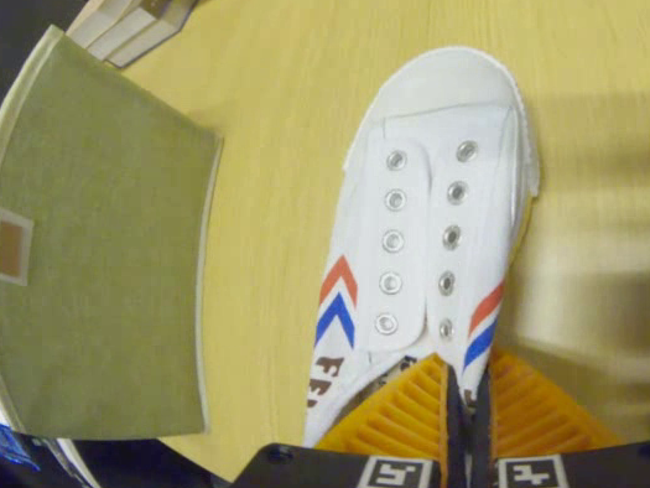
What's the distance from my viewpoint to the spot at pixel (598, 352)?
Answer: 130 mm
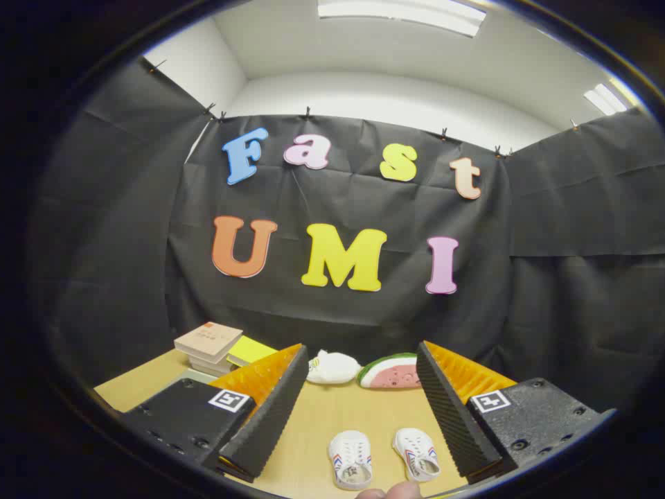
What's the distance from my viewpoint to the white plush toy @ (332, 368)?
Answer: 617 mm
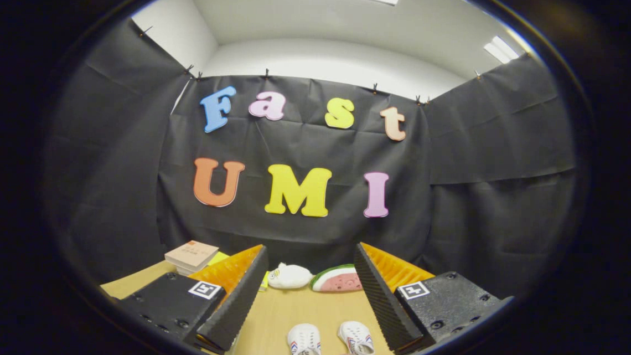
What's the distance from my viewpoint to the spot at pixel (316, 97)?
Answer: 1064 mm
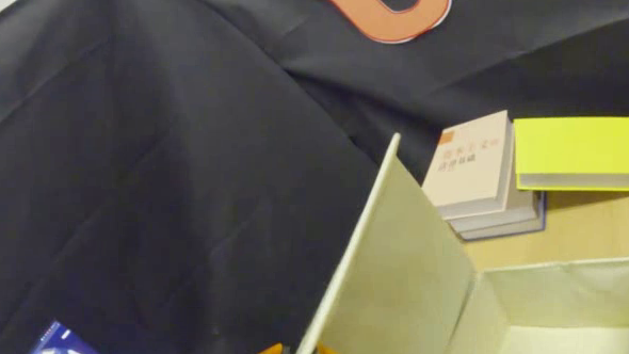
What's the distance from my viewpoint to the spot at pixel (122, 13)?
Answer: 803 mm
